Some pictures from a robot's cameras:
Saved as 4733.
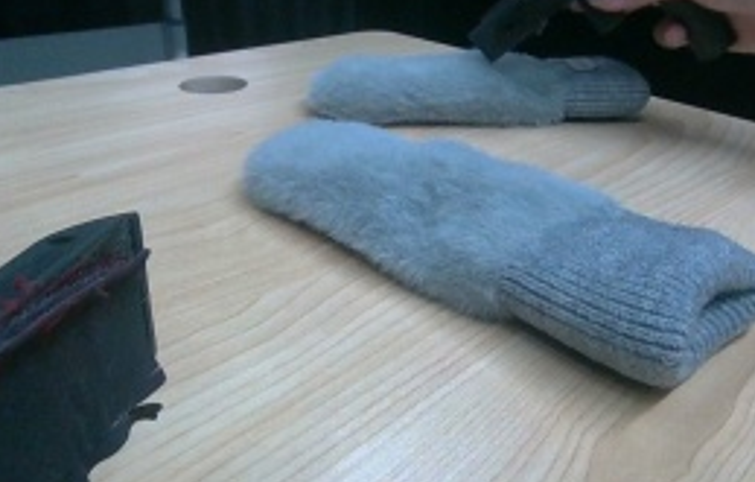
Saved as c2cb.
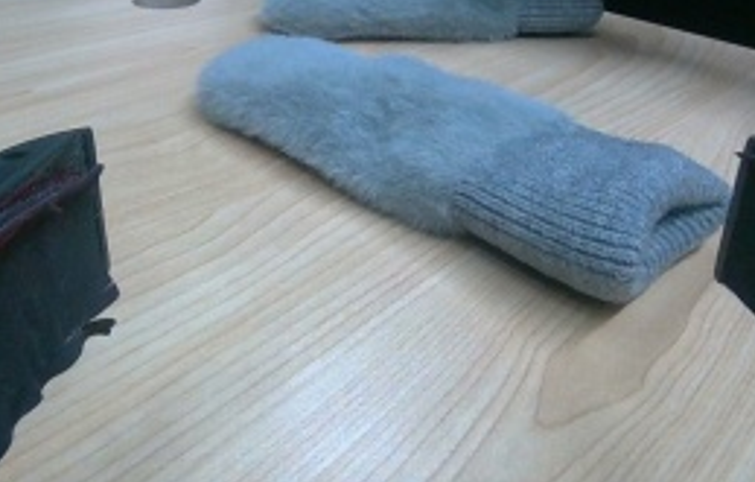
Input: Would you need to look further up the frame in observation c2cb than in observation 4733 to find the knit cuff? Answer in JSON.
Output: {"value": "yes"}
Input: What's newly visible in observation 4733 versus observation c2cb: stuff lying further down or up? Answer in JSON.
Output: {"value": "up"}
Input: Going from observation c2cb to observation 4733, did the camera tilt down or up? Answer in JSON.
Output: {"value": "up"}
